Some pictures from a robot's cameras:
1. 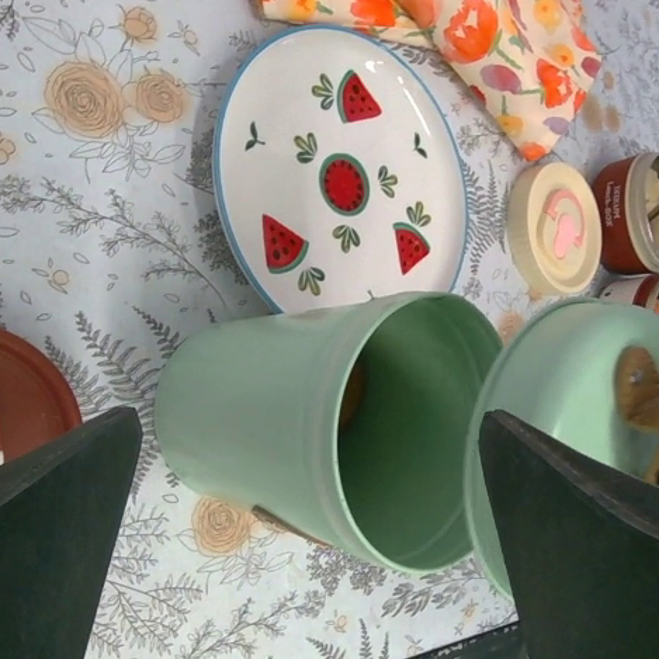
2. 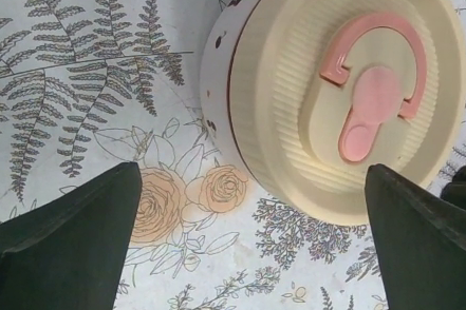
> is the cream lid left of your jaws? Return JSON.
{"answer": false}
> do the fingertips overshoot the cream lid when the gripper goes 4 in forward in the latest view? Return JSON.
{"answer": true}
